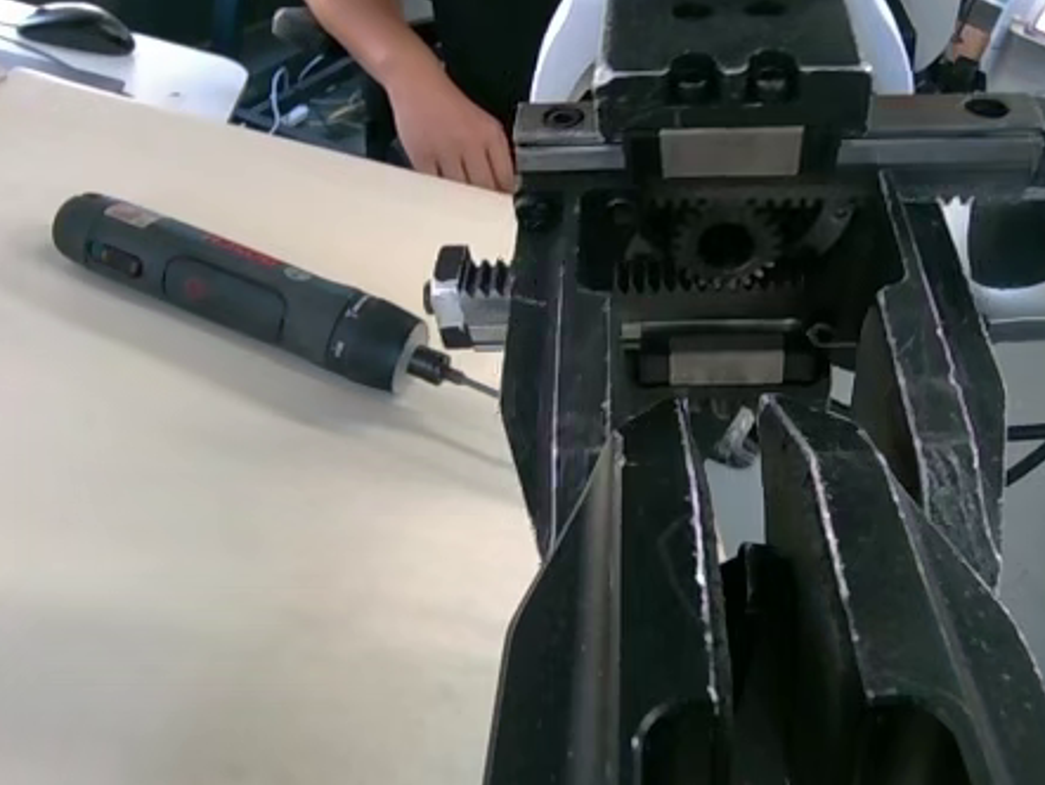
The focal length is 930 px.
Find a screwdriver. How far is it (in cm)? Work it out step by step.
Location: (221, 280)
Edges: (262, 338), (292, 266)
Span in pixels = √((292 - 262)² + (338 - 266)²) = 78 px
Actual span ≈ 3.4 cm
Depth = focal length × actual span / span in pixels = 930 × 3.4 / 78 = 40.5 cm
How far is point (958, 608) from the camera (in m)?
0.063
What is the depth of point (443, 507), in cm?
37.3
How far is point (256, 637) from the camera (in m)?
0.296
